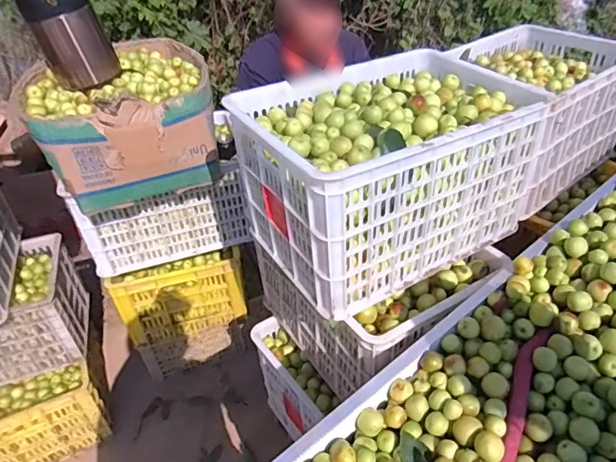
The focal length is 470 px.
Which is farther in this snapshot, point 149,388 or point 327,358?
point 149,388

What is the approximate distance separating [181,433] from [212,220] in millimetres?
723

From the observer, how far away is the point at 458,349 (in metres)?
0.73

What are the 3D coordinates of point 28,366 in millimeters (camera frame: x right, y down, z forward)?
(-818, 399, 1478)

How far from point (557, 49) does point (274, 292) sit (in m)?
1.01

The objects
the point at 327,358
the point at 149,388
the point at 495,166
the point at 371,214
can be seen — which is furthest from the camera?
the point at 149,388

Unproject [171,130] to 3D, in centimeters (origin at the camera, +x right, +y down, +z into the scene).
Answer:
(-30.2, -22.5, 108.8)

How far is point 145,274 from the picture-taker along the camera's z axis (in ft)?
4.91

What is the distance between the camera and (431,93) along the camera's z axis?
894 mm

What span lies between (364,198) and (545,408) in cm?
39.8

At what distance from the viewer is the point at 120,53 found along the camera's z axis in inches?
54.65

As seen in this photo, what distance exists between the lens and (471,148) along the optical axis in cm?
72.8

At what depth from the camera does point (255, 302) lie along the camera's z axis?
61.58 inches

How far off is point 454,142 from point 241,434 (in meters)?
1.24

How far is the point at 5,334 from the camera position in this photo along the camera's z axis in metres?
1.39

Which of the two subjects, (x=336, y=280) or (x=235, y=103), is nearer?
(x=336, y=280)

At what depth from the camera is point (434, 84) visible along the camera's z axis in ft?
3.09

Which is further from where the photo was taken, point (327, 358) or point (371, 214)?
point (327, 358)

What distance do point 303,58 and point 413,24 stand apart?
1045 mm

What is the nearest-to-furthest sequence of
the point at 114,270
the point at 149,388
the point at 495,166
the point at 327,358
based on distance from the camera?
the point at 495,166 < the point at 327,358 < the point at 114,270 < the point at 149,388

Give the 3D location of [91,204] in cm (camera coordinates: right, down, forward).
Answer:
(-50.5, -6.2, 116.1)

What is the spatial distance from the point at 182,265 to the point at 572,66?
4.092 feet

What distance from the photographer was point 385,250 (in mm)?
754
